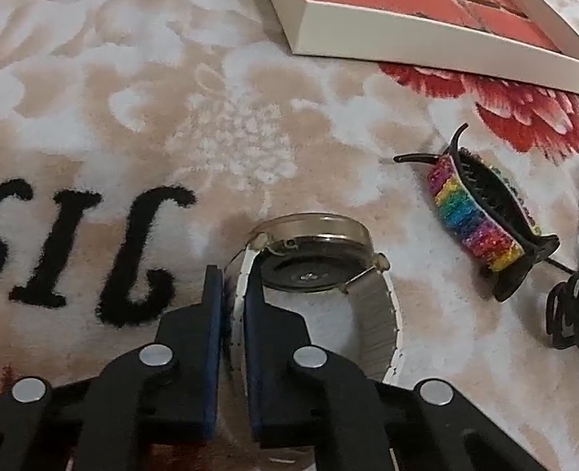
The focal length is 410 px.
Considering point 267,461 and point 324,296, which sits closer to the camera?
point 267,461

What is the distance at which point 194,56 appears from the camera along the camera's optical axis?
0.638 ft

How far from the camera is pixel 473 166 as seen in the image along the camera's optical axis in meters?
0.17

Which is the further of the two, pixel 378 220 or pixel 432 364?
pixel 378 220

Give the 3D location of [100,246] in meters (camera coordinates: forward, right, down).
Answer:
(0.132, -0.066, 0.005)

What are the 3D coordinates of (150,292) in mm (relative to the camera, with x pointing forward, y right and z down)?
(130, -45, 20)

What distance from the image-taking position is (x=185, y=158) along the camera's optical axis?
0.528ft

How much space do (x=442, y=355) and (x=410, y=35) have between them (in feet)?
0.58

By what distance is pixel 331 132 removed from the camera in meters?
0.19

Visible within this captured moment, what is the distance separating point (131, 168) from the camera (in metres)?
0.15

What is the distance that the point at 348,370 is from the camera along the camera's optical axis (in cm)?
7.7

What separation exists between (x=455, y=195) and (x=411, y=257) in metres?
0.03

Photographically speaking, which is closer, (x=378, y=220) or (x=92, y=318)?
(x=92, y=318)

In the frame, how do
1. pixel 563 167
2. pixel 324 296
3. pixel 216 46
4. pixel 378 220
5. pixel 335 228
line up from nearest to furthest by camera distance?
pixel 335 228 → pixel 324 296 → pixel 378 220 → pixel 216 46 → pixel 563 167

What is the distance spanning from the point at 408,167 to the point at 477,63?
125 millimetres

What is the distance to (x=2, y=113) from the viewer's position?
14.8cm

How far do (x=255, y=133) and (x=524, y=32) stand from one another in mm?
341

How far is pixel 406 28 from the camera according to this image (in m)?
0.21

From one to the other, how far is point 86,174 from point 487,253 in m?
0.17

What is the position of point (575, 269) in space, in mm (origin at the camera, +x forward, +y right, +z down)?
(182, 156, 25)

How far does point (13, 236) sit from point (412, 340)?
15.0 centimetres

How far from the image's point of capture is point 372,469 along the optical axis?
0.05 meters

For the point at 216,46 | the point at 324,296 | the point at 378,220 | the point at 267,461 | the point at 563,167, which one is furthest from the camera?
the point at 563,167
